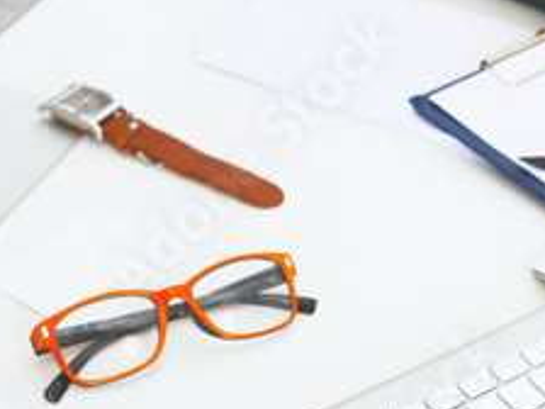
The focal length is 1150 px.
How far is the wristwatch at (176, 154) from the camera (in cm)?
74.8
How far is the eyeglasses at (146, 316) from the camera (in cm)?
62.5
